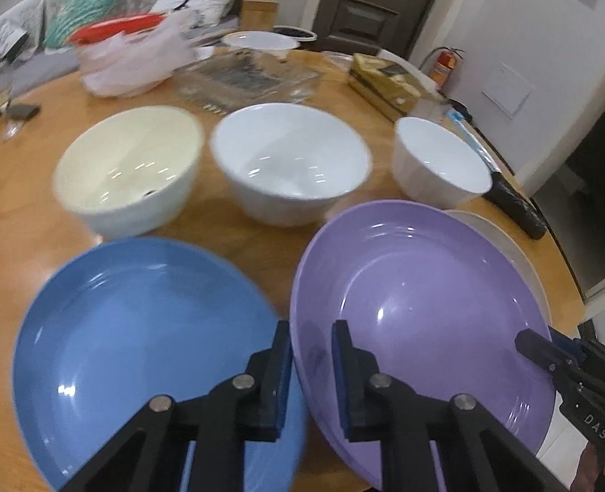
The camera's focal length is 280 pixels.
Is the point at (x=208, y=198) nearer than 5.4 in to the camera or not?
no
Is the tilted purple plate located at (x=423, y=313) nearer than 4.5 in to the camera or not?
no
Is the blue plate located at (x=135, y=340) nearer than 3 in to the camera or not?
no
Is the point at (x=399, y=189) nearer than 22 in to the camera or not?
yes
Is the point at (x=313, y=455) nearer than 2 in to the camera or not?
no
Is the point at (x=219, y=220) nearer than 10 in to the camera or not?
yes
